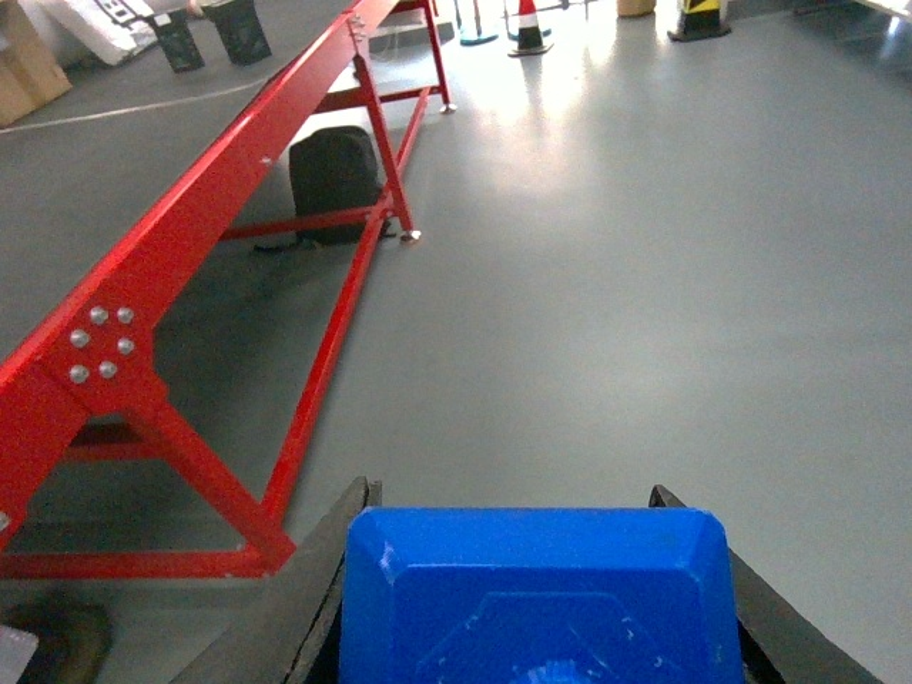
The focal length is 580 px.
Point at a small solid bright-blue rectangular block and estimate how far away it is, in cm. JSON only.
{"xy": [539, 597], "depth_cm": 6.1}
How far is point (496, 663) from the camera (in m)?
0.061
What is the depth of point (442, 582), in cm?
6.1
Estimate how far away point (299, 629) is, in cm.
6.1
